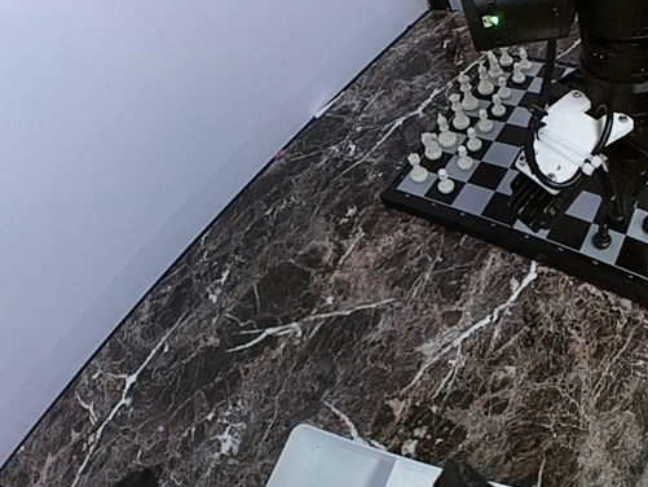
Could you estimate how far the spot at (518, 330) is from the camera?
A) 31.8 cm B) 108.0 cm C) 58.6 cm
A
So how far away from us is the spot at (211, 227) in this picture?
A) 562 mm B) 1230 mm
A
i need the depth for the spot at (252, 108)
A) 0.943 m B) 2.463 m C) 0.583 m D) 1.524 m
C
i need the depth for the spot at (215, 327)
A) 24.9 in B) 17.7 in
B
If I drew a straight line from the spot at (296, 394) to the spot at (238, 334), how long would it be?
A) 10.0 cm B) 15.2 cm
A
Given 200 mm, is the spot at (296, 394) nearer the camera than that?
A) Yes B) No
B
